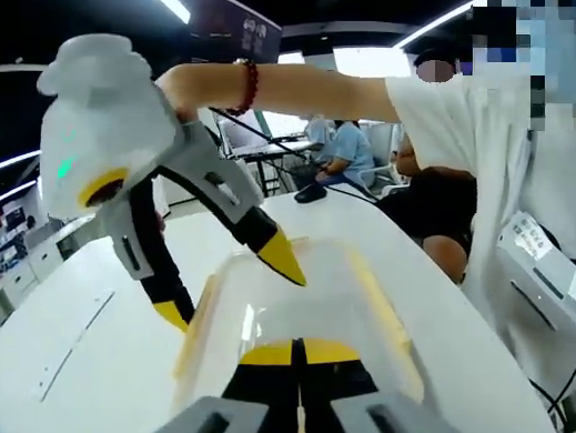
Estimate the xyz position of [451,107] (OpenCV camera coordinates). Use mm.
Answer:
(205, -144, 221)

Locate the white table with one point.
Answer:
(67,342)

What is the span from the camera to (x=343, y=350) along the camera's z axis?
8.4 cm

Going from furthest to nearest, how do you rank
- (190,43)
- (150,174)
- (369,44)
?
(369,44) → (190,43) → (150,174)

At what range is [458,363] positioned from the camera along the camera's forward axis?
0.430ft

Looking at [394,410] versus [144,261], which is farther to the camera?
[144,261]

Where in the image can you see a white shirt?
(555,220)

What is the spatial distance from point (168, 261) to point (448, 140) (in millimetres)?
345

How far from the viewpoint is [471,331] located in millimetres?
155

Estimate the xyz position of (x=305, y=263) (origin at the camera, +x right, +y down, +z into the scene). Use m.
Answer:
(0.026, 0.070, 0.345)

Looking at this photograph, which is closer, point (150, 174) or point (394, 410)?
point (394, 410)

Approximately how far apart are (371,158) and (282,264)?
1750mm

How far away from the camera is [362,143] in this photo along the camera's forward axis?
5.497 feet

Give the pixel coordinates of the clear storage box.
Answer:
(306, 303)

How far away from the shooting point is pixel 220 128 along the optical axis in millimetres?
786

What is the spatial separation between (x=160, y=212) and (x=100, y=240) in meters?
3.59

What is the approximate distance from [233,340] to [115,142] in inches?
8.86

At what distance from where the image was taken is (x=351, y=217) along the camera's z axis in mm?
483

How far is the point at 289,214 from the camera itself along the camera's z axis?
1.877 ft

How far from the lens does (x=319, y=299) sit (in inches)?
10.55
